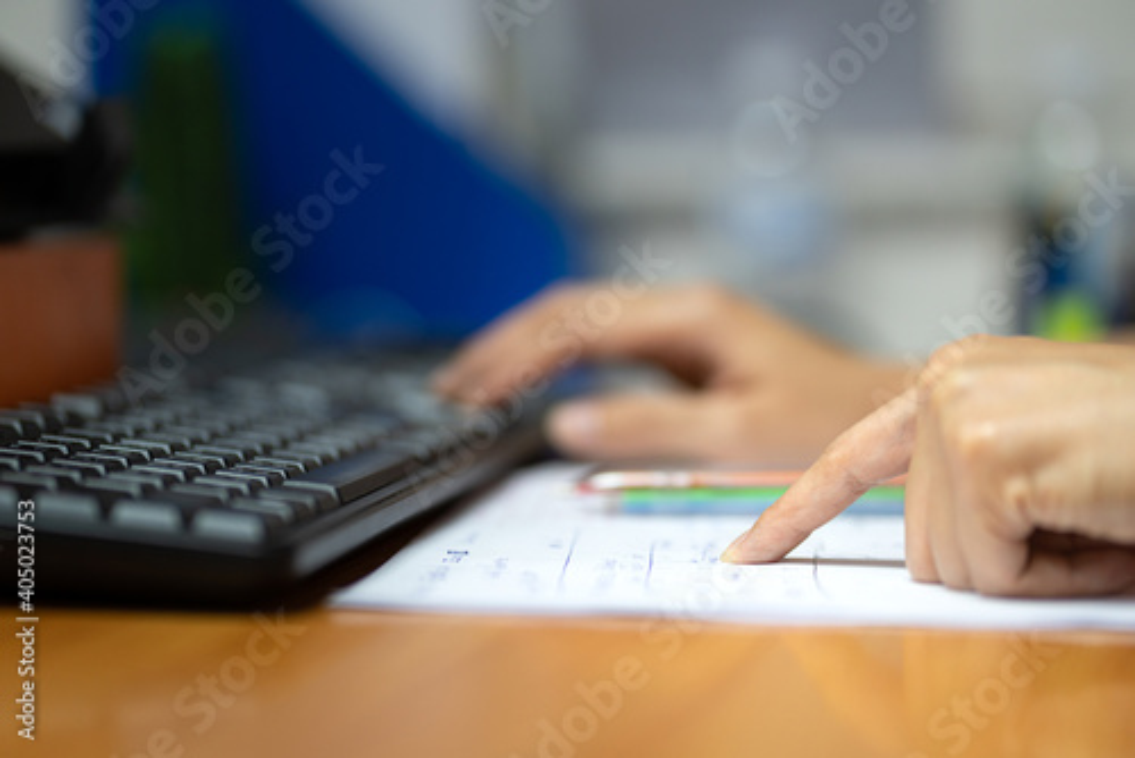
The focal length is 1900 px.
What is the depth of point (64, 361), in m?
0.58
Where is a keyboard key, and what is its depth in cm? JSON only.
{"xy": [355, 475], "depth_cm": 48.9}
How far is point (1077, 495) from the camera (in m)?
0.44
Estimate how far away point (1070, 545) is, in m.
0.46
